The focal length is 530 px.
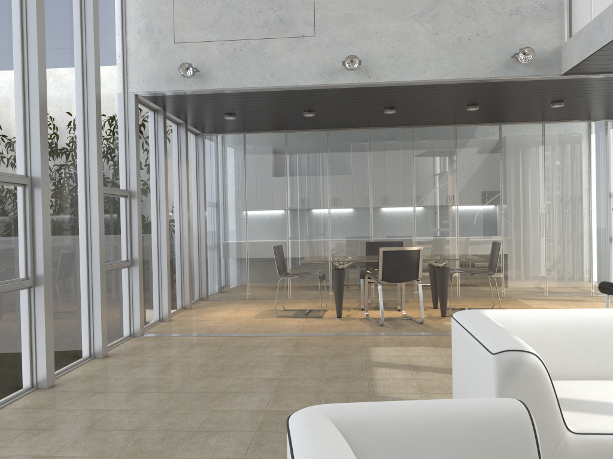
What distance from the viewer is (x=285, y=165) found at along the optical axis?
8.50m

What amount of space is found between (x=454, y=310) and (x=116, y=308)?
14.1 feet

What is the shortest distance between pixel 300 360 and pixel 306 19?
3.55 metres

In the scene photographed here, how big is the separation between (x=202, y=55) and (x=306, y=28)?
1171 mm

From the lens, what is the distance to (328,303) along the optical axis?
26.1 ft

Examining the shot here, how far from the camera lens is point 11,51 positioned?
12.7ft

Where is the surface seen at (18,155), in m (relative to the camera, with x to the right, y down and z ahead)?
(-2.14, -0.55, 3.94)

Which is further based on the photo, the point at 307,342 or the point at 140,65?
the point at 140,65

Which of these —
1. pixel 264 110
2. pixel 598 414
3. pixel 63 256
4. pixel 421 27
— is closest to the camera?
pixel 598 414

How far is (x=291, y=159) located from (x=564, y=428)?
267 inches

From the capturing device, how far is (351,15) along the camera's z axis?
563cm

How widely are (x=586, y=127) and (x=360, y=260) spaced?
433cm

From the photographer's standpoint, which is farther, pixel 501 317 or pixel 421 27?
pixel 421 27

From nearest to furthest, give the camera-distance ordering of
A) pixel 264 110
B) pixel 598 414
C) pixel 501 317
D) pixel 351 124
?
pixel 598 414 → pixel 501 317 → pixel 264 110 → pixel 351 124

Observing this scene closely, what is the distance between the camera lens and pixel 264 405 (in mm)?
3576

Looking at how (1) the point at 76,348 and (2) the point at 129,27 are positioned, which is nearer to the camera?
(1) the point at 76,348

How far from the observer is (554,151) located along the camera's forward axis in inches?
322

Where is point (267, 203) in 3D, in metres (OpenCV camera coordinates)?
(-0.62, -0.42, 8.51)

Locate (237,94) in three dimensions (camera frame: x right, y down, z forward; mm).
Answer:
(-784, -1530, 6017)

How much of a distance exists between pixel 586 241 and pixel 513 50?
3.93 meters

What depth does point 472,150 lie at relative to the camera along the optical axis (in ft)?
27.1

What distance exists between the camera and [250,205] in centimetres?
851

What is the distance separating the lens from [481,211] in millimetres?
8247
